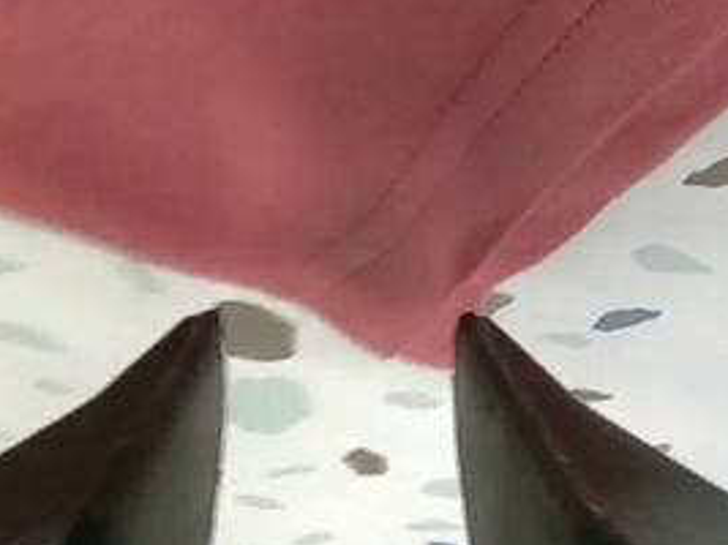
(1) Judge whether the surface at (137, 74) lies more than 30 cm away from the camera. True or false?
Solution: False.
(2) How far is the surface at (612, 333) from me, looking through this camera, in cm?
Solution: 19.1 cm.
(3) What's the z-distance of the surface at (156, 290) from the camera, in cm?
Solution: 17.9 cm.
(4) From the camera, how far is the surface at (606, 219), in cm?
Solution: 16.4 cm.
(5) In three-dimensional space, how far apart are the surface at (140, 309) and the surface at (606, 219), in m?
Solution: 0.079 m.
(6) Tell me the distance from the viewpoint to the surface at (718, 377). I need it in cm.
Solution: 20.5 cm.
